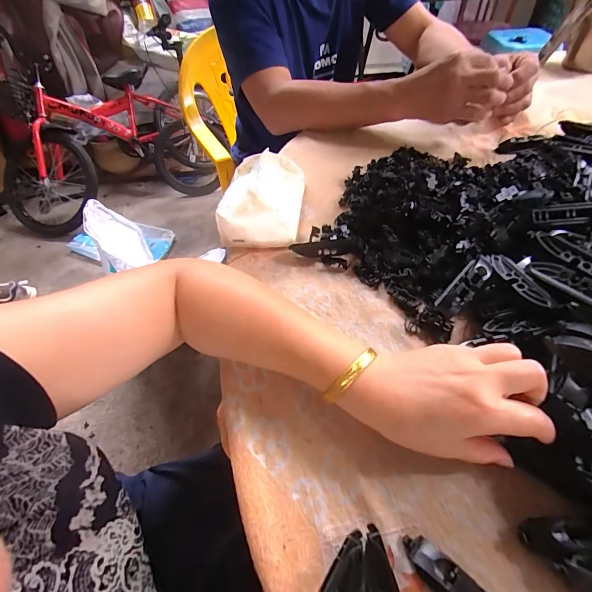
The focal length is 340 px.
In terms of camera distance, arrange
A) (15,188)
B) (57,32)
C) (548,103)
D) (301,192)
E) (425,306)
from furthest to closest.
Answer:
(15,188), (57,32), (548,103), (301,192), (425,306)

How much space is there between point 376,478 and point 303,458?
55mm

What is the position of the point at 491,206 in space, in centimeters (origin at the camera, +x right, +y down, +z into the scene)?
(20.7, -9.7, 35.9)

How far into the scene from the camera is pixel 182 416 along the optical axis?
3.409ft

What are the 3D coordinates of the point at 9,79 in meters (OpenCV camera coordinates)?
(-1.113, -0.840, 1.199)

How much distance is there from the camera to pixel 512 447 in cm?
26.0

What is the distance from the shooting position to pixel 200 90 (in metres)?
1.358

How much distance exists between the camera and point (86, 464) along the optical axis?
0.773 feet

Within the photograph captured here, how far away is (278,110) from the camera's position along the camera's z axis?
561mm

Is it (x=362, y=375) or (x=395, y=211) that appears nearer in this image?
(x=362, y=375)

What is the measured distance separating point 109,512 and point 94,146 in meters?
1.720

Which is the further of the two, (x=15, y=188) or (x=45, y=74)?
(x=15, y=188)

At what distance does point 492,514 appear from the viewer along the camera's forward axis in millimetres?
249

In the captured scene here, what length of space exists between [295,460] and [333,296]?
0.157 m

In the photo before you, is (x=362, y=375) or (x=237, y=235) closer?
(x=362, y=375)

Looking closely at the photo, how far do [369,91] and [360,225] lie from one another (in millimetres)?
256

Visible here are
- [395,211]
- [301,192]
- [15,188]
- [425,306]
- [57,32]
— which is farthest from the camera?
[15,188]

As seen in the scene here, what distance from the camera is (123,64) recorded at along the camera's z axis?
4.557 ft

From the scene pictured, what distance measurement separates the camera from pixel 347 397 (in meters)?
0.255

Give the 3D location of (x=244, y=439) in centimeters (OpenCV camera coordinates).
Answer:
(-4.2, 11.3, 28.2)

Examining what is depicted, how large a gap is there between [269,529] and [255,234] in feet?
0.891

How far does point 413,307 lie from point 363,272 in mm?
62

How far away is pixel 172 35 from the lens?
51.91 inches
